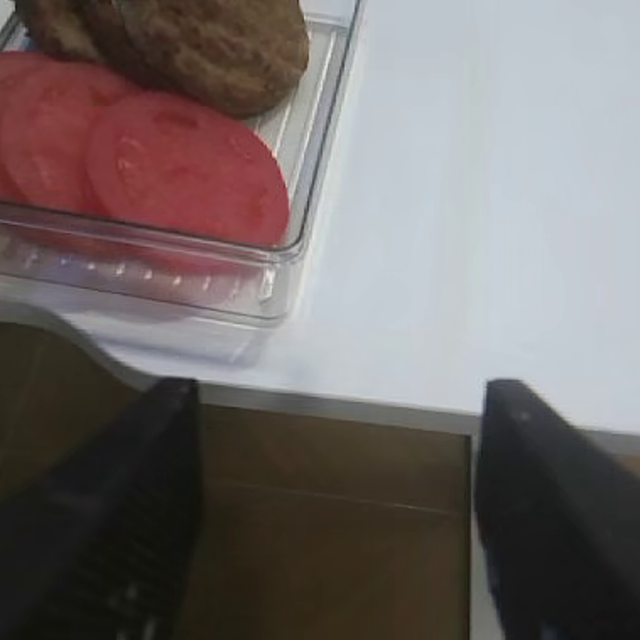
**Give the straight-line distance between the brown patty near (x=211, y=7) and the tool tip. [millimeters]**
Approx. 267 mm.

